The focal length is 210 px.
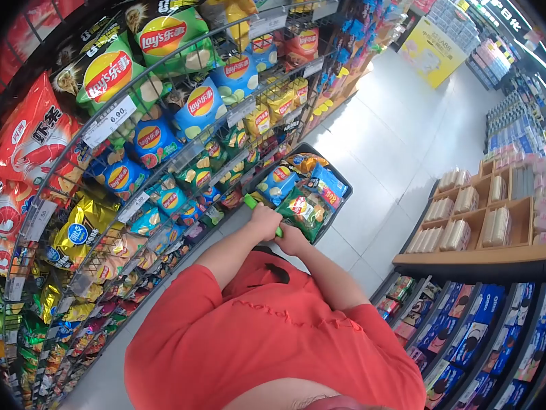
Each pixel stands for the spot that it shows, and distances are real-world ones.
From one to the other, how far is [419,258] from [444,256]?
0.220m

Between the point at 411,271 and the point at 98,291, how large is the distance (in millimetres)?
1867

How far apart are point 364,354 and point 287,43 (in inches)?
32.32

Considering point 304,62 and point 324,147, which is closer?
point 304,62

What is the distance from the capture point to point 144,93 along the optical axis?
0.247m

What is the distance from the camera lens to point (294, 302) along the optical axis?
1.128 feet

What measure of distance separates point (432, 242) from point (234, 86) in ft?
5.045

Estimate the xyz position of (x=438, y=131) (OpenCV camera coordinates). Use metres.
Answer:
(1.963, -0.888, 1.805)

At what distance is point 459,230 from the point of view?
0.960 m

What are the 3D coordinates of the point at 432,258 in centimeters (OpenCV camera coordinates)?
(106.4, 35.0, 106.6)

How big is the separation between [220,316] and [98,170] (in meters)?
0.417

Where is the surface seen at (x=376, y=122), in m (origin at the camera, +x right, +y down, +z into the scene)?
(0.988, -0.794, 1.717)

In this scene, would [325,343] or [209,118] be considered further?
[209,118]

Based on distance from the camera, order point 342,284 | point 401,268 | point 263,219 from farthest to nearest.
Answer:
point 401,268 > point 263,219 > point 342,284

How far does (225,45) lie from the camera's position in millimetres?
426

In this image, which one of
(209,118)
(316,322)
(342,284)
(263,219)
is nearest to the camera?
(316,322)

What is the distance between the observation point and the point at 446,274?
0.998 metres

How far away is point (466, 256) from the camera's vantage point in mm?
893

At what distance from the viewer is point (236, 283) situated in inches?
18.53

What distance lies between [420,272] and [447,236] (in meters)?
0.318

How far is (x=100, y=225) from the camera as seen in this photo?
14.36 inches

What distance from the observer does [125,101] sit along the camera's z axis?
219 mm

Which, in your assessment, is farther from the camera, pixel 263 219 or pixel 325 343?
pixel 263 219
